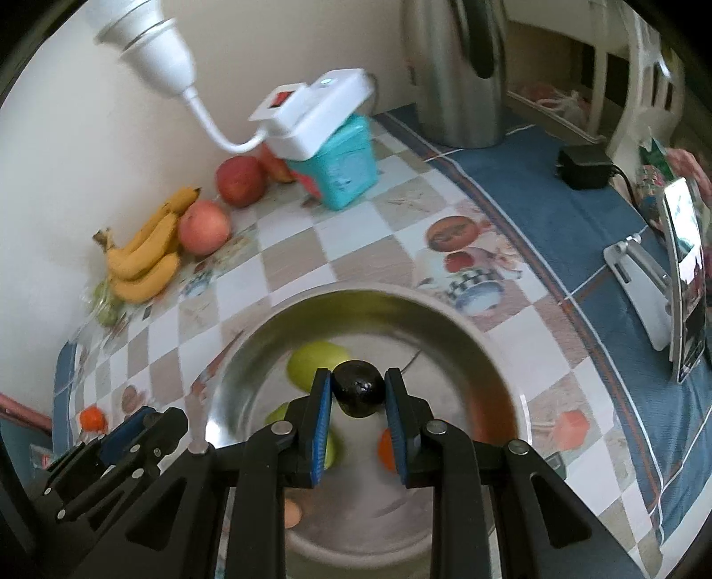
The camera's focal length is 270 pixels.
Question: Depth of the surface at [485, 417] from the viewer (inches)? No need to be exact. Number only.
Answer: 6

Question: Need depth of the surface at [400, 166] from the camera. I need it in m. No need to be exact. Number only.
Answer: 0.29

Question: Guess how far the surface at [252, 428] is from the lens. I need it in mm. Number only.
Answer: 200

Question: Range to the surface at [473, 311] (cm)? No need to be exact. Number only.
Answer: 19

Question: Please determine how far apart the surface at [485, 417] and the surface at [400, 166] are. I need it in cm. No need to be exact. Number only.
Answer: 28

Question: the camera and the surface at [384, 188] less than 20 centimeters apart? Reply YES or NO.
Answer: NO.

